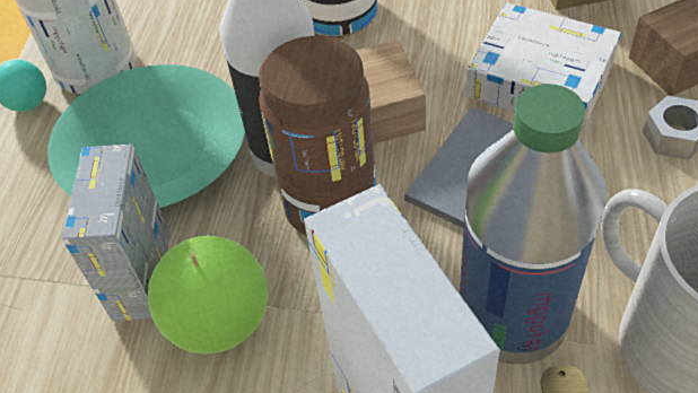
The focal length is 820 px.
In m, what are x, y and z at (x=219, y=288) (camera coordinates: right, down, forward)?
(-0.073, 0.052, 0.459)

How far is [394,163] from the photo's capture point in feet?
1.92

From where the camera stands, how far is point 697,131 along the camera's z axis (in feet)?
1.83

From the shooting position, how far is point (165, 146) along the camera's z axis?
606 millimetres

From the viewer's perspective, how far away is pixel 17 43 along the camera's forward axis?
1.76 meters

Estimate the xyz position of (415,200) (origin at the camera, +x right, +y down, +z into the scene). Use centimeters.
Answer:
(4.5, 0.3, 55.6)

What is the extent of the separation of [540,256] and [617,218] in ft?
0.33

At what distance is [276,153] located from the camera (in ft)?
1.61

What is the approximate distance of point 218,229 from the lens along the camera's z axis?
1.838 ft

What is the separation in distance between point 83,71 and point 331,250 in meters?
0.37

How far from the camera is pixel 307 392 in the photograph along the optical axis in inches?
18.97

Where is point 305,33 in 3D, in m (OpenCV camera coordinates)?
(-0.026, -0.099, 0.500)

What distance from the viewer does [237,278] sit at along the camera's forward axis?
1.527 feet

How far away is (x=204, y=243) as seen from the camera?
478 millimetres

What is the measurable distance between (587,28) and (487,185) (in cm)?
27.7
